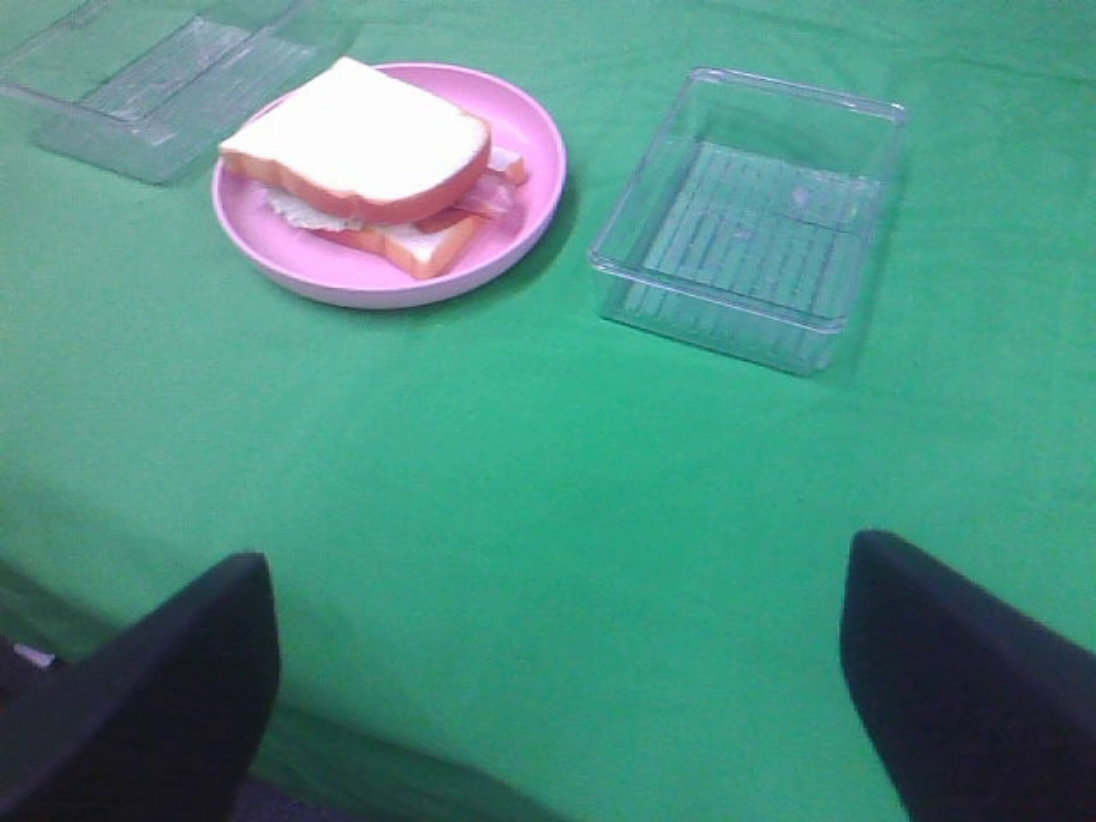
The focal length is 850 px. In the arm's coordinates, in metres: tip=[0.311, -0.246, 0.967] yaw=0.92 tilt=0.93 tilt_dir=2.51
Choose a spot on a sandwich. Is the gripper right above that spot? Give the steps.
Sandwich: pixel (369, 149)
Going straight down, the gripper lands at: (547, 812)
Error right in the image ≈ -0.099 m
Error up in the image ≈ 0.329 m
Image right, in the arm's axes = (cos(yaw), sin(yaw)) = (cos(0.92), sin(0.92)) = (0.606, 0.796)
Image up, in the arm's axes = (-sin(yaw), cos(yaw)) = (-0.796, 0.606)
Move = error right × image right + error up × image up = -0.099 × (0.606, 0.796) + 0.329 × (-0.796, 0.606) = (-0.322, 0.121) m
Goal = tip + move = (0.311, -0.246) + (-0.322, 0.121) = (-0.011, -0.125) m
Distance to move = √((-0.322)² + 0.121²) = 0.344 m
Lined up (within 0.02 m)? 0.344 ≥ 0.02, so no
